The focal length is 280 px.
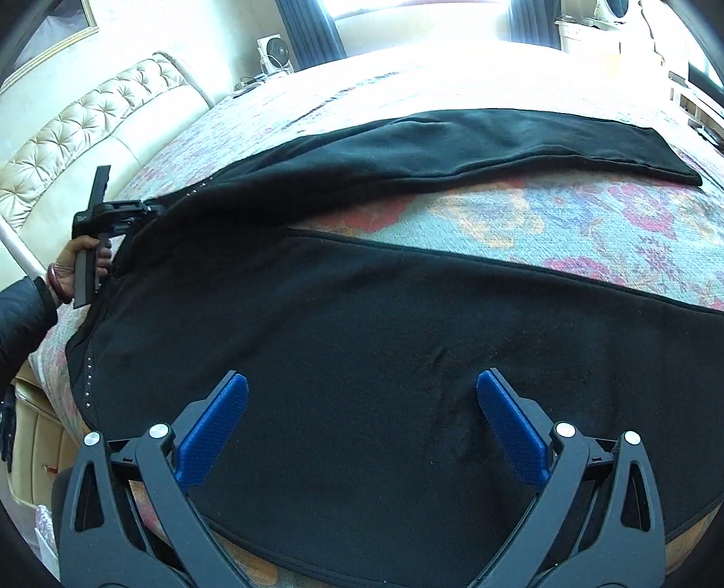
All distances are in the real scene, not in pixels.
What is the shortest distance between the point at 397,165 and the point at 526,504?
0.739 ft

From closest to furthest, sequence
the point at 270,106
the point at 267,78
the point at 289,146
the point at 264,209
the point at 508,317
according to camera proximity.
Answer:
the point at 508,317, the point at 264,209, the point at 289,146, the point at 270,106, the point at 267,78

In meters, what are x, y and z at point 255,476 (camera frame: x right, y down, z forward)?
(-0.052, 0.089, 0.107)

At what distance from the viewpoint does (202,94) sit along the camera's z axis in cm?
109.6

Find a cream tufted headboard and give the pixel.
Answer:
(82, 131)

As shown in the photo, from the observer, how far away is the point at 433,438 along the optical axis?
0.102 metres

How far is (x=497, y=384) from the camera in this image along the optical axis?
0.298ft

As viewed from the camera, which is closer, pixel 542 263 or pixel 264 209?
pixel 542 263

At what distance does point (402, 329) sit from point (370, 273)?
0.131ft

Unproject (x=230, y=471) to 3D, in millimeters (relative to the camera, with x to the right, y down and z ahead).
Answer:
(-68, 91, 111)

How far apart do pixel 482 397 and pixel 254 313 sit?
0.446ft

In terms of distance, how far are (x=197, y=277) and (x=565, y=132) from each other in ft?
1.282

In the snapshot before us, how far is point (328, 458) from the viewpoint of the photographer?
0.107m

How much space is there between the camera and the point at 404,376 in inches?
4.78

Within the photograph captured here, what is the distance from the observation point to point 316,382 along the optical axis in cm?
13.0

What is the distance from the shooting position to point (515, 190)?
173 millimetres

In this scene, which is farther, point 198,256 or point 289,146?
point 289,146

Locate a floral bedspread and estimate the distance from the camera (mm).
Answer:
[543, 217], 152 mm

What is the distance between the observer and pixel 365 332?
0.455 ft
